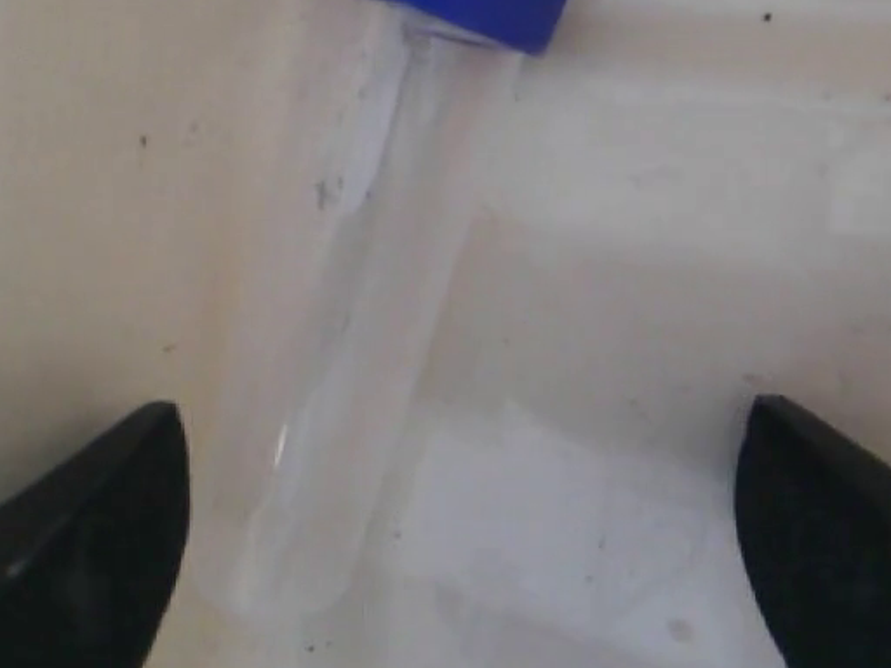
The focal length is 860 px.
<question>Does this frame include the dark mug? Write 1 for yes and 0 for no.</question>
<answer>0</answer>
